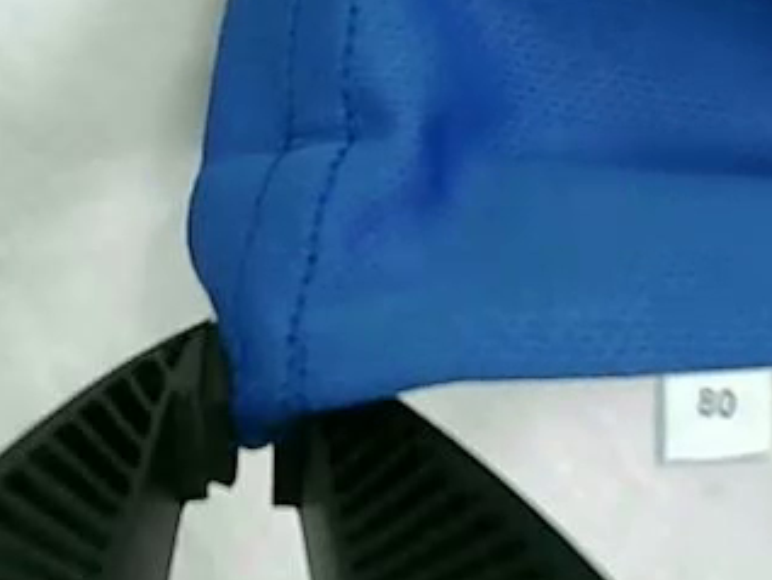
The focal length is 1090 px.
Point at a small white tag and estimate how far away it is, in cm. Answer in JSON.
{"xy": [719, 413], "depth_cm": 17.6}
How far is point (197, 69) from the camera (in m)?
0.161
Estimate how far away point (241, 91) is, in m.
0.147
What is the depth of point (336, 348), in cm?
12.6
